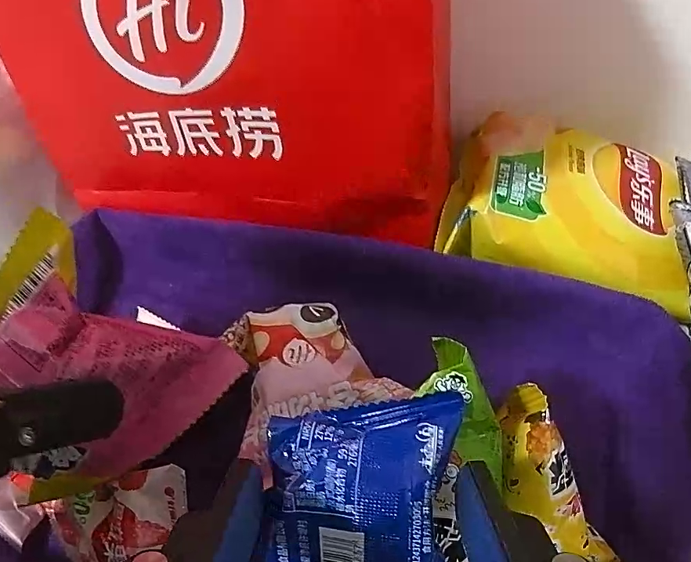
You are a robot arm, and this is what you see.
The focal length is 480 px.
Find the distance between the spot at pixel (651, 0) and the camera. In inches, please. Format: JSON
Answer: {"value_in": 8}
how far is it the spot at pixel (472, 222) to the spot at pixel (350, 157)
In inches, please. Format: JSON
Answer: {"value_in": 3}
Range to the spot at pixel (350, 157)? In inches, please. Format: JSON
Answer: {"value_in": 8}
Give me the range from the camera to the spot at pixel (273, 81). In inches, please. Format: JSON
Answer: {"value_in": 7}
Roughly how far is the spot at pixel (420, 278) from the spot at pixel (273, 81) in the actual scene? In inches, please. Format: JSON
Answer: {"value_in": 4}
